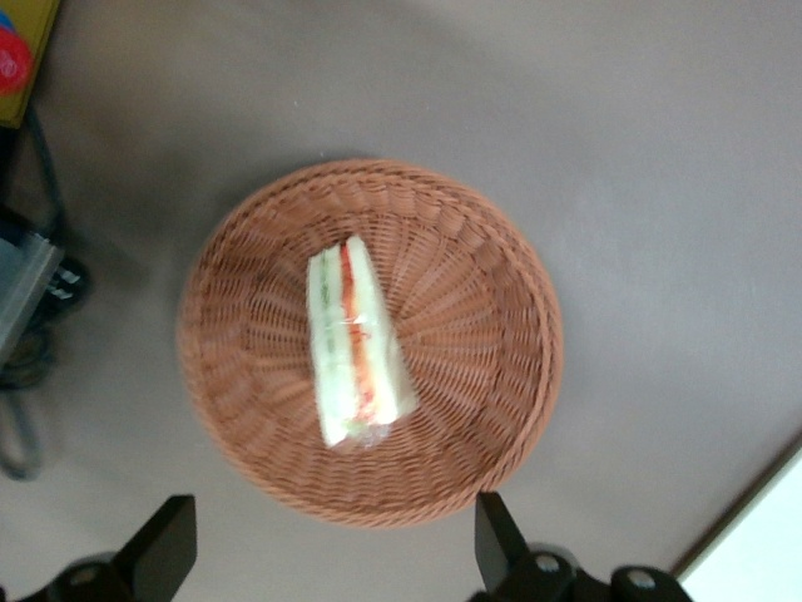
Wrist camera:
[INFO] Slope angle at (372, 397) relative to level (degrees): 38 degrees
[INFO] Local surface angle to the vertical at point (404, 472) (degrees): 30 degrees
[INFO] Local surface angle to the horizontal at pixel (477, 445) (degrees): 61 degrees
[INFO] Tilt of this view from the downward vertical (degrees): 13 degrees
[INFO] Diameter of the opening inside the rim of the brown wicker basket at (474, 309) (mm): 274 mm
